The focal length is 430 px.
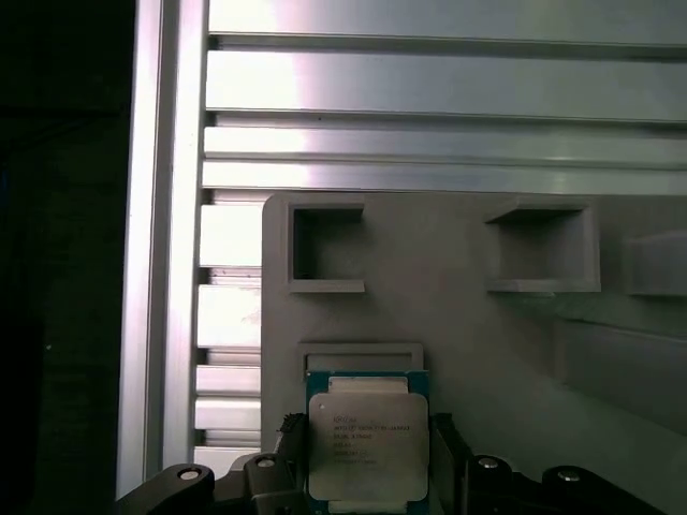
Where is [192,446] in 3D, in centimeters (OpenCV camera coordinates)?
(-7.4, 9.1, 20.9)

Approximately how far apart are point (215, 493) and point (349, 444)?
58 mm

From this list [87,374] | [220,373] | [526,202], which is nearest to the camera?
[526,202]

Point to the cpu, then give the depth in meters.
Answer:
[367, 444], 0.151 meters

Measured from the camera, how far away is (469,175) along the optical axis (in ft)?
0.703

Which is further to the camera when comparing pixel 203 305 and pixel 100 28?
pixel 100 28

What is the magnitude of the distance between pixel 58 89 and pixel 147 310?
3.722ft

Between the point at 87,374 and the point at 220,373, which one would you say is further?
the point at 87,374

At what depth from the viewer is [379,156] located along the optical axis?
21.5 cm

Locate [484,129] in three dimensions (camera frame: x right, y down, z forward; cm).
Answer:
(7.3, -6.8, 21.6)

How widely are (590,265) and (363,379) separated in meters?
0.100

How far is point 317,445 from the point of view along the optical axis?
0.151 meters

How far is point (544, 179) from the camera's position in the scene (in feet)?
0.703

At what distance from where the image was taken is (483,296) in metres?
0.205

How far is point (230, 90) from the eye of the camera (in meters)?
0.216

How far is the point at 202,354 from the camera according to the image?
212mm

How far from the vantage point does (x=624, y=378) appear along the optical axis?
158mm

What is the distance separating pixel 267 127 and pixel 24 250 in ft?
3.652
